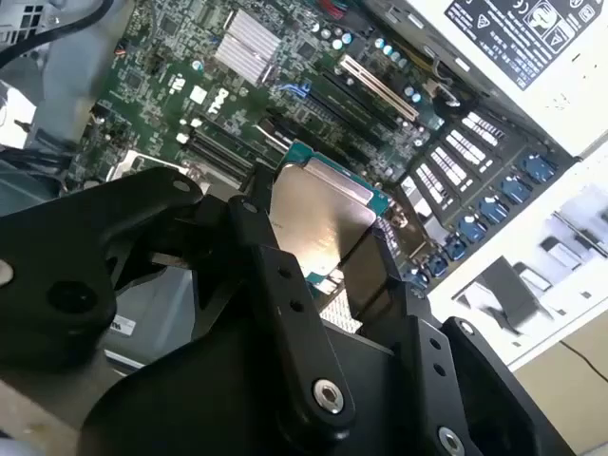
Q1. what's the real distance pixel x=352, y=181 to the cpu at pixel x=318, y=222
(Unit: cm) Tell me briefly.
A1. The distance from pixel x=352, y=181 to the cpu at pixel x=318, y=222 is 2.1 centimetres.

Q2. what's the real distance pixel x=320, y=98 to pixel x=171, y=87
(Unit: cm) Tell me briefly.
A2. The distance from pixel x=320, y=98 to pixel x=171, y=87 is 13.8 centimetres.

Q3. what's the real distance pixel x=435, y=423 to pixel x=542, y=345
(Unit: cm) Tell me briefly.
A3. The distance from pixel x=435, y=423 to pixel x=542, y=345 is 61.9 centimetres.

Q4. what's the real distance pixel x=266, y=302 to pixel x=180, y=230
(Unit: cm) Tell me briefly.
A4. The distance from pixel x=266, y=302 to pixel x=180, y=230 is 3.8 centimetres.

Q5. Distance of the cpu at pixel x=318, y=222 from the lens? (Unit: cm) Tell me briefly.
A5. The distance between the lens and the cpu at pixel x=318, y=222 is 14.6 centimetres.

Q6. quick check: pixel x=320, y=98 or pixel x=266, y=302 closer to cam? Tell me briefly.
A6. Between pixel x=320, y=98 and pixel x=266, y=302, the one that comes first in depth is pixel x=266, y=302.

